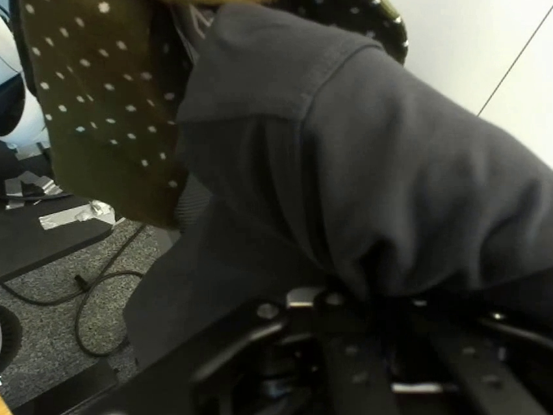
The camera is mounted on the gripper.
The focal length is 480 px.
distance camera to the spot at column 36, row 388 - 44.7 in.
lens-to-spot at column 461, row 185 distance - 3.8 in.
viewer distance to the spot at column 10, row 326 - 47.9 in.
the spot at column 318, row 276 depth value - 5.4 in.
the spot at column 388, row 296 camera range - 4.9 in.
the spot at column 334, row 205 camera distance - 4.1 in.
